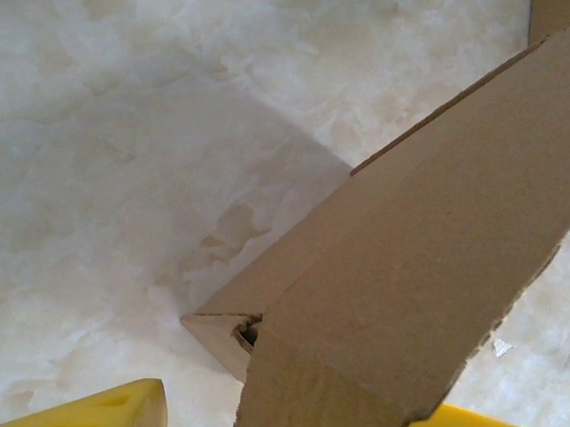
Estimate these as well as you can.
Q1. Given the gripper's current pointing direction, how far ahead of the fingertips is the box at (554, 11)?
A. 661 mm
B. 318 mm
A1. B

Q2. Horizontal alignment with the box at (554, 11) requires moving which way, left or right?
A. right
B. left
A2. A

